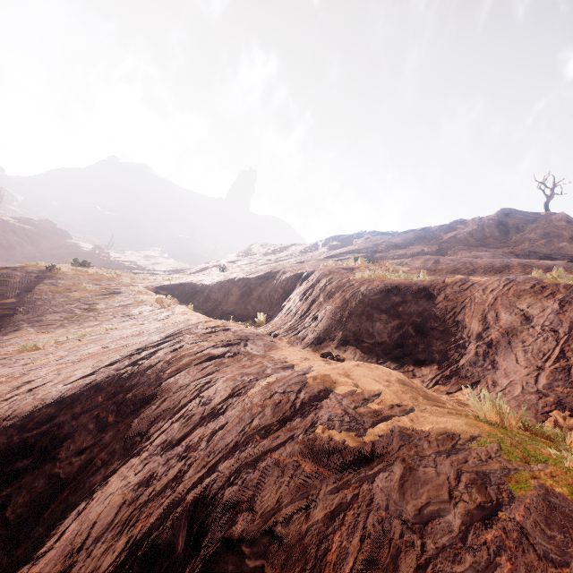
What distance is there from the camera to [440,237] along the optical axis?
2750cm

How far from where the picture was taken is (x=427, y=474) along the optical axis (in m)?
2.12

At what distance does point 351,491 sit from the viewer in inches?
81.2

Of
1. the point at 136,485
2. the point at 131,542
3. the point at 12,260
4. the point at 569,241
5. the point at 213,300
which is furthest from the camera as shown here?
the point at 12,260

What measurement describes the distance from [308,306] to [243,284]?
20.5 ft

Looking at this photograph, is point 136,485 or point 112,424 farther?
point 112,424

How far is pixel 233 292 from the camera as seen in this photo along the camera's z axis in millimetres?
15547

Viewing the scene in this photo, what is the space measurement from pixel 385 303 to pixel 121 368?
6.70m

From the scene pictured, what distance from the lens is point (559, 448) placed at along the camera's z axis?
2.68 metres

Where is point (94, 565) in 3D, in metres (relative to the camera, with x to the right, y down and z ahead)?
(-1.56, 2.26, 2.32)

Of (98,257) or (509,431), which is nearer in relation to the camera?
(509,431)

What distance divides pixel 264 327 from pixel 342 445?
9110 mm

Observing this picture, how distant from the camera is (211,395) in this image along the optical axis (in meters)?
3.49

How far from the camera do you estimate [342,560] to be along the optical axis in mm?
1732

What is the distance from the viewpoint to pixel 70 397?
443 cm

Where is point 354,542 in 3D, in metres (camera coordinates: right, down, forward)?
(0.42, 1.60, 1.79)

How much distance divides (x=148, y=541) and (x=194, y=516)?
0.41m

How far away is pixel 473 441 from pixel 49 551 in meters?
3.92

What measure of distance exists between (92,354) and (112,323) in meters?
5.61

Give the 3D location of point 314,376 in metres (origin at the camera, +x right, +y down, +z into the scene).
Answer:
(0.33, 1.06, 3.36)

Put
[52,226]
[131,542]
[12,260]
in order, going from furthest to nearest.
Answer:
[52,226] → [12,260] → [131,542]

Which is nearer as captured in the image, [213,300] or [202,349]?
[202,349]

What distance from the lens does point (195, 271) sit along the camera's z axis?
37.1m
